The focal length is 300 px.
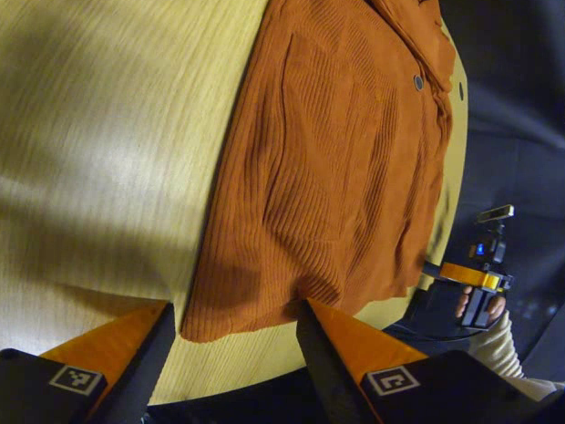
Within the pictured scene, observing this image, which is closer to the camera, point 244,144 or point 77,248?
point 77,248

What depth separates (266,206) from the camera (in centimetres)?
14.3

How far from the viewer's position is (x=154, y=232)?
0.370 ft

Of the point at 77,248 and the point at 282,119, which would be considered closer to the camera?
the point at 77,248

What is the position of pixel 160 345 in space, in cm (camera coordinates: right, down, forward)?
(-4.6, 6.2, 9.8)

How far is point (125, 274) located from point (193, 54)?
0.361ft

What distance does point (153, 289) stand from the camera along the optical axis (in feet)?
0.392

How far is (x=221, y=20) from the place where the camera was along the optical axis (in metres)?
0.104

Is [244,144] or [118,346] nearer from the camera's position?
[118,346]

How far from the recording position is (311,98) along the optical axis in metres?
0.148

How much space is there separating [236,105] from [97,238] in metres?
0.089

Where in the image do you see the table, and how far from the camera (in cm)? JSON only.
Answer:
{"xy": [25, 128], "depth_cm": 6.5}

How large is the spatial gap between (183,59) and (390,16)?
213 mm

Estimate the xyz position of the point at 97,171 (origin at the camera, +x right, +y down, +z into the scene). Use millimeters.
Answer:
(-66, -16, 89)

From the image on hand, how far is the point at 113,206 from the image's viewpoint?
97mm

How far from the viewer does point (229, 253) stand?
135 millimetres

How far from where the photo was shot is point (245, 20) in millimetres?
112

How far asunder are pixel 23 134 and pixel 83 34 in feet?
0.153
